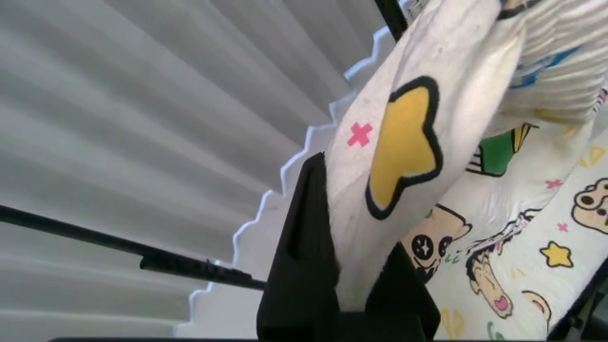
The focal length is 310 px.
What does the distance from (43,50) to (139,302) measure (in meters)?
1.043

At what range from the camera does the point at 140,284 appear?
52.16 inches

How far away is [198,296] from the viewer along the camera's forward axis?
152.5 centimetres

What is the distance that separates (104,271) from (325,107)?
3.802 feet

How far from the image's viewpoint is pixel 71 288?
3.815ft

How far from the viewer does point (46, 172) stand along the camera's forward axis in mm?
963

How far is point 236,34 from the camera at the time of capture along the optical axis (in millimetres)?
1109

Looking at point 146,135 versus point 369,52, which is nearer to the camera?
point 146,135

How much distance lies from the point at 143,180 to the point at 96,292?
0.516 metres

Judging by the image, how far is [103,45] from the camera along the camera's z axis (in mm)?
916

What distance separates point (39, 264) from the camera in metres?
1.058

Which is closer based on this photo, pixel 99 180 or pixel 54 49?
pixel 54 49

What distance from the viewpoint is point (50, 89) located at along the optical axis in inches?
34.83

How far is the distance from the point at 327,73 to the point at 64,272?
51.41 inches

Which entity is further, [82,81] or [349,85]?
[349,85]

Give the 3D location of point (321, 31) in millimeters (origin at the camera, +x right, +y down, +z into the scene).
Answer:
(82, -593, 1315)

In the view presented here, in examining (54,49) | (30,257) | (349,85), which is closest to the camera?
(54,49)

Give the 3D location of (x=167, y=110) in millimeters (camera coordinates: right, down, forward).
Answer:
(-481, -214, 1099)

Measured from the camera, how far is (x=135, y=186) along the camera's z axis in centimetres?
114.7

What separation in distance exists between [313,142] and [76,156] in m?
0.951

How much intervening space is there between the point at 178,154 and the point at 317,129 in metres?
0.664

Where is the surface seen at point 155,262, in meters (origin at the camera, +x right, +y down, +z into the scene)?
(-0.285, 0.179, 0.594)

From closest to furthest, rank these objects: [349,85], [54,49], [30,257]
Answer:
[54,49], [30,257], [349,85]
